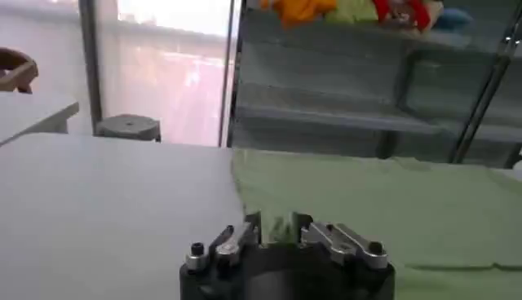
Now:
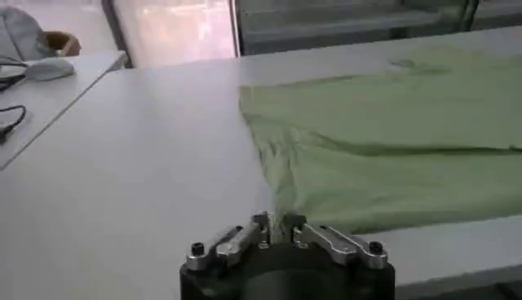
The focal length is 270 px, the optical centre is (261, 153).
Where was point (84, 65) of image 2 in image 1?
[1, 110]
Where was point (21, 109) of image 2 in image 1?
out of view
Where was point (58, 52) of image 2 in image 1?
[6, 72]
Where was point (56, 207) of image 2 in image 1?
out of view
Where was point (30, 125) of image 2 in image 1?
out of view
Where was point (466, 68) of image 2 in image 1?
out of view
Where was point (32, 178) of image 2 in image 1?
out of view
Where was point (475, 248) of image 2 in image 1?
out of view
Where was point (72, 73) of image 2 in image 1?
out of view
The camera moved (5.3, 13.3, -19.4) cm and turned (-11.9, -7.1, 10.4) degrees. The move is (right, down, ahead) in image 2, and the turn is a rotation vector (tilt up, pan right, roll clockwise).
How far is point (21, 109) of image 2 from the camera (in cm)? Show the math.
In image 1: out of view, so can't triangulate
Depth: about 49.3 cm
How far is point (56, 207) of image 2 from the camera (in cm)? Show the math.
In image 1: out of view, so can't triangulate
Depth: about 27.4 cm
